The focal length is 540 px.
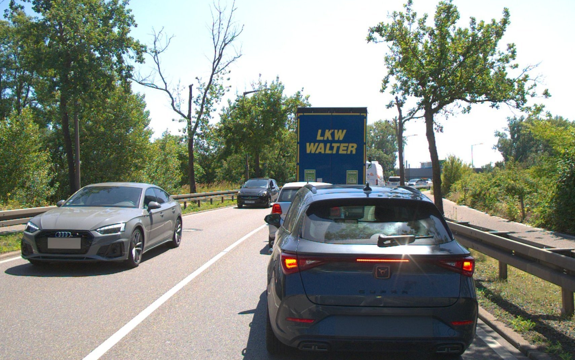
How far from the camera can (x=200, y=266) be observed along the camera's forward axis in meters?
9.67

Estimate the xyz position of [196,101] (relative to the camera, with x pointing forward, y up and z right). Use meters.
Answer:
(27.42, 3.77, -4.59)

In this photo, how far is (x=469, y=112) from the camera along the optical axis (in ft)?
53.8

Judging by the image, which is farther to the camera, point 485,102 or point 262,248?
point 485,102

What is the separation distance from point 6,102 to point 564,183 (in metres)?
37.0

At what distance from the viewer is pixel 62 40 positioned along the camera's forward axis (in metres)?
15.1

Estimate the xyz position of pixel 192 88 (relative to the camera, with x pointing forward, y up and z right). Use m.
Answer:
(28.19, 4.51, -4.92)

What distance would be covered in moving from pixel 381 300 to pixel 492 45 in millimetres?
11123

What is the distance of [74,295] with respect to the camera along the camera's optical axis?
6.90m

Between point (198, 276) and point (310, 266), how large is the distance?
498cm

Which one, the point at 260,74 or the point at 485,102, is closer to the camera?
the point at 485,102

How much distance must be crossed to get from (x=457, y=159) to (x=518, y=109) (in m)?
22.2

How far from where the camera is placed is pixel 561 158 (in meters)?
13.4

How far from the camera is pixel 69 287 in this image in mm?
7542

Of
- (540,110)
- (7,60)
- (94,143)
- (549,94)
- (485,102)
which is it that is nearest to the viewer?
(540,110)

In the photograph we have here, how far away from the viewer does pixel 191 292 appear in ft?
24.7

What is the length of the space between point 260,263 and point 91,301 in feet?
12.7

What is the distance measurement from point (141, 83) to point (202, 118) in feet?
12.7

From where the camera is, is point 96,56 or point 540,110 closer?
point 540,110

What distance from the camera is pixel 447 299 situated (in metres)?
3.85

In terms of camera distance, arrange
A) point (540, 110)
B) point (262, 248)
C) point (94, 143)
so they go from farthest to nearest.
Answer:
point (94, 143) → point (540, 110) → point (262, 248)

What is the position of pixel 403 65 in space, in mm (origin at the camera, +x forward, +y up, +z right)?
(14969, 3014, 3196)

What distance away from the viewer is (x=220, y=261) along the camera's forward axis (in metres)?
10.3
